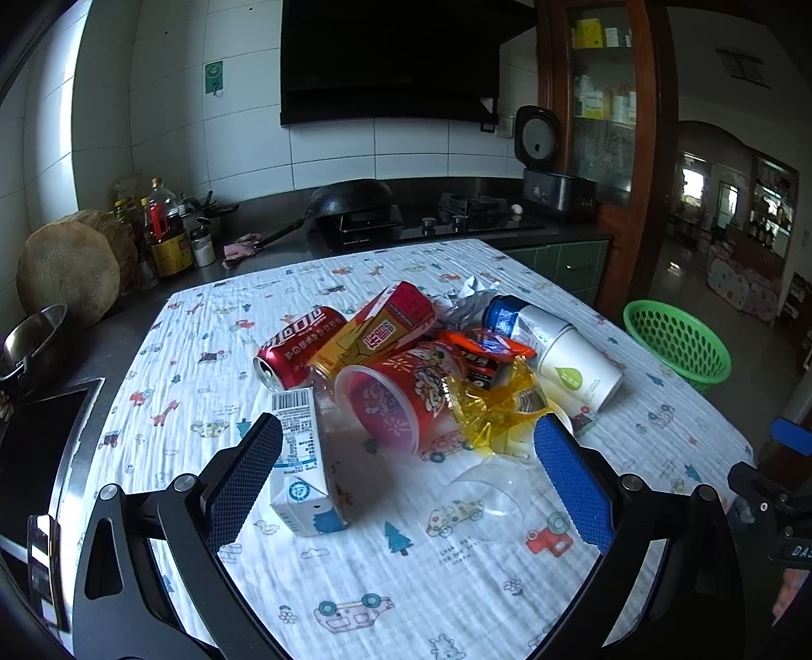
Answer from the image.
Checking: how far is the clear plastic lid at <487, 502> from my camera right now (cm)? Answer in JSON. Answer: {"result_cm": 22.2}
